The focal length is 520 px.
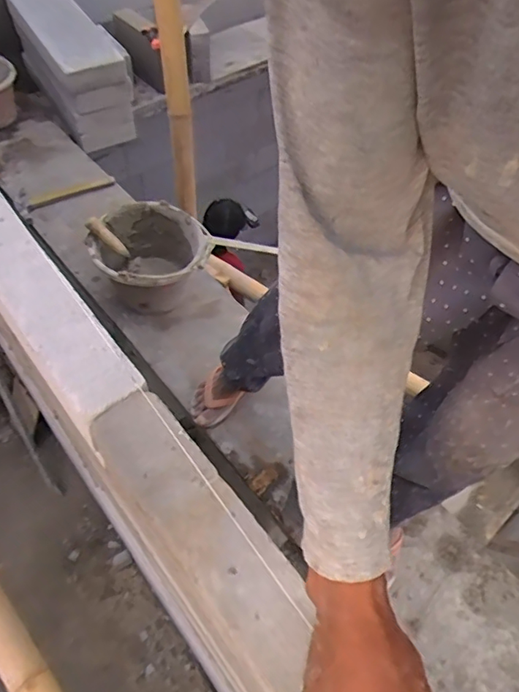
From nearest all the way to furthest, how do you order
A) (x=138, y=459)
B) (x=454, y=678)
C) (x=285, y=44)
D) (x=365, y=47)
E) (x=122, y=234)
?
(x=365, y=47) → (x=285, y=44) → (x=138, y=459) → (x=454, y=678) → (x=122, y=234)

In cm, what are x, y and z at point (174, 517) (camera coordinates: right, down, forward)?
(-7.5, 15.2, 46.2)

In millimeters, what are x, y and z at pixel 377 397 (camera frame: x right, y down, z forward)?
(73, 32, 324)

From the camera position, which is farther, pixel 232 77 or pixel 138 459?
pixel 232 77

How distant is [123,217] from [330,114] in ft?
3.978

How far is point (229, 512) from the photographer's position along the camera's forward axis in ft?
1.571

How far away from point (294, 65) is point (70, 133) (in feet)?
6.550

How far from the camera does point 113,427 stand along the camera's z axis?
512mm

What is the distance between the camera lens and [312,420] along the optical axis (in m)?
0.327

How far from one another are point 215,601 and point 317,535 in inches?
5.88

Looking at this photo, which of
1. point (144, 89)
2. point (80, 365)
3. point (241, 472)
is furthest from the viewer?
point (144, 89)

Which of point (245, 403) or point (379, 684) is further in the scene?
point (245, 403)

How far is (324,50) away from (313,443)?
0.217 m

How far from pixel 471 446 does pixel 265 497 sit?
0.597m

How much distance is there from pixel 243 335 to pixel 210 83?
162.4 centimetres

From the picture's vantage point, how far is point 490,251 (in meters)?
0.497

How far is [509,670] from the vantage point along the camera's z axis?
1015 mm

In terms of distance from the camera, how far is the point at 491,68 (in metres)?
0.213

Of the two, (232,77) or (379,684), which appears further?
(232,77)

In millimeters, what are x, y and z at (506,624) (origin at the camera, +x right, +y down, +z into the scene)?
(496, 558, 1056)

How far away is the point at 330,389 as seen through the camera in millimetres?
318

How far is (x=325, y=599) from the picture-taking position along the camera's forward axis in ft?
1.115

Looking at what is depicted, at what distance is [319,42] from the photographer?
0.792ft
